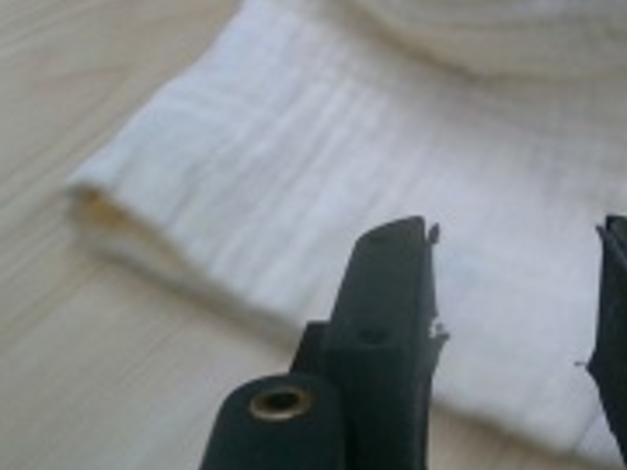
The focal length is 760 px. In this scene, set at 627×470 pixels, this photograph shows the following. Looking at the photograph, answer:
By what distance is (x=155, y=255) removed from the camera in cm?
19.3

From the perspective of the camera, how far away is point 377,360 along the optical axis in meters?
0.075

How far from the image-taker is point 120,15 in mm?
251

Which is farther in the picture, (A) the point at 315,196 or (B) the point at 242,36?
(B) the point at 242,36

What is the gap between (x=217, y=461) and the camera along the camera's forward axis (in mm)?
65

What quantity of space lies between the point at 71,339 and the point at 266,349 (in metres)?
0.044

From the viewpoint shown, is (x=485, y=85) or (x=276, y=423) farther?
(x=485, y=85)

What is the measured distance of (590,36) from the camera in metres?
0.214

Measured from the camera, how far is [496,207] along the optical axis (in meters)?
0.219

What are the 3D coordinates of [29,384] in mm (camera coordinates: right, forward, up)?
(-61, 177, -33)

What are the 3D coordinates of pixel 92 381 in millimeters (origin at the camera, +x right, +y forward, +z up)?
(-48, 179, -33)

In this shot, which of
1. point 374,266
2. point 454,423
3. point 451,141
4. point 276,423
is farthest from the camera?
point 451,141

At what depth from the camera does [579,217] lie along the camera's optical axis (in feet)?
0.719

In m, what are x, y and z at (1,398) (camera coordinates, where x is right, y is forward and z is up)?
(-0.066, 0.175, -0.035)

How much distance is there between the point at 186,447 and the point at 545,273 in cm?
10.5

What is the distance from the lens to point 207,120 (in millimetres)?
211

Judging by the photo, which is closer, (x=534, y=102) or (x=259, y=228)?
(x=259, y=228)

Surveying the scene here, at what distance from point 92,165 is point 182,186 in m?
0.020

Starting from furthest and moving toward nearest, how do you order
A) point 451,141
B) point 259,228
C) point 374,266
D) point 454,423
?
point 451,141 > point 259,228 > point 454,423 > point 374,266

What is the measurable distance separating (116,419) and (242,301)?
38mm

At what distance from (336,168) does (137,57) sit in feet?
0.235

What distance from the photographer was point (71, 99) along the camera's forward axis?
229 millimetres

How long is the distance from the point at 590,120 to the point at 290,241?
103mm
